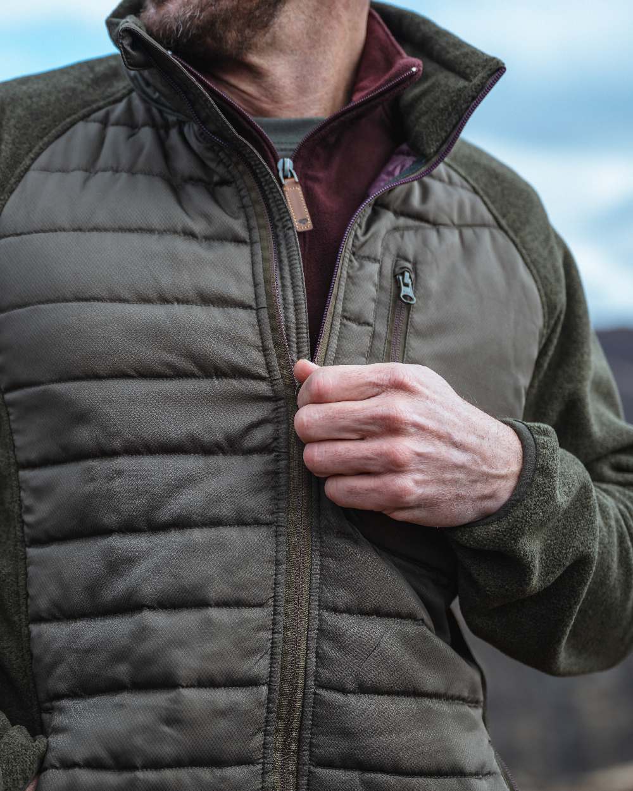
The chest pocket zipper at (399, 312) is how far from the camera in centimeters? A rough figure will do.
86

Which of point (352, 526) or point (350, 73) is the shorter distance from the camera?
point (352, 526)

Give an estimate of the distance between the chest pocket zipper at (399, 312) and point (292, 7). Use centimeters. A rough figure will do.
25

